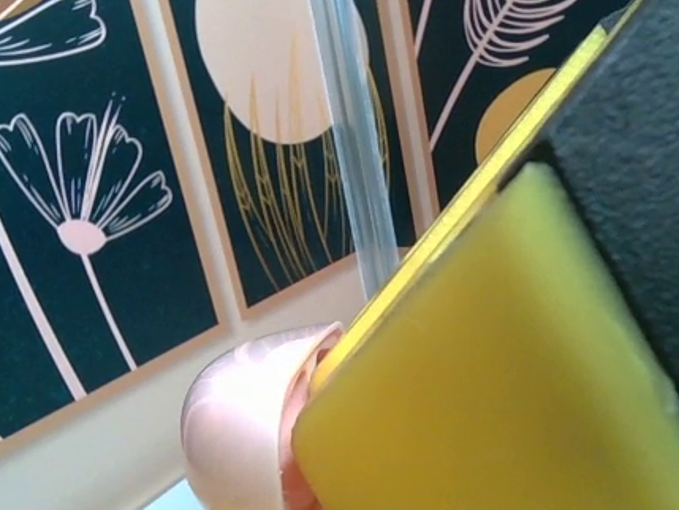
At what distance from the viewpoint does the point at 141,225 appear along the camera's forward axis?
620mm

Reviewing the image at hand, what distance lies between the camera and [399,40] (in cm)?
77.4

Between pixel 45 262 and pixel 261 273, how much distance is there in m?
0.25

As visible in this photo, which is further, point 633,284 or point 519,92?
point 519,92

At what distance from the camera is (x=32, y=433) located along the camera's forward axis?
0.54 metres

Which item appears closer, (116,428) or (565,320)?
(565,320)

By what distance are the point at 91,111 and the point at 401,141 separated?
0.38 metres

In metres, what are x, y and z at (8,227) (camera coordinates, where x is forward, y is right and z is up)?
(0.528, -0.264, 0.021)

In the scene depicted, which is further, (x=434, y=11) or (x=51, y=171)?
(x=434, y=11)

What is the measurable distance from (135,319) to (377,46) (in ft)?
1.45

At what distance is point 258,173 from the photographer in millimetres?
734

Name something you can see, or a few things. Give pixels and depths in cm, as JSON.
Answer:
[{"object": "pink charging case", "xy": [249, 442], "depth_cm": 6.8}]

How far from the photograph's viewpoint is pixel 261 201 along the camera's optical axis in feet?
2.42

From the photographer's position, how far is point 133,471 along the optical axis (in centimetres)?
60.2

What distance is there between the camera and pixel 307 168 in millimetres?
797

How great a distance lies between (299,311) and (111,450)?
10.97 inches

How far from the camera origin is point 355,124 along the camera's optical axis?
32.69 inches

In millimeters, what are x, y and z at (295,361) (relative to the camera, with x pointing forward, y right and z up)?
(75, -5, -13)
